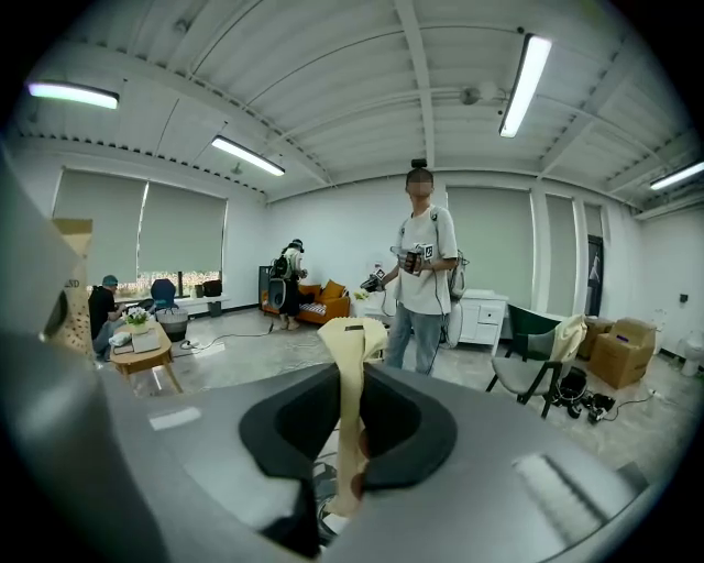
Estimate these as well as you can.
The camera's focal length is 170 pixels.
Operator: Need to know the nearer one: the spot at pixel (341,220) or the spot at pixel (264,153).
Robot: The spot at pixel (264,153).
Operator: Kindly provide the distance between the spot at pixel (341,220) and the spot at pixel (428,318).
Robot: Around 261 centimeters.
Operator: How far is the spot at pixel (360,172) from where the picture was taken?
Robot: Around 261 centimeters.
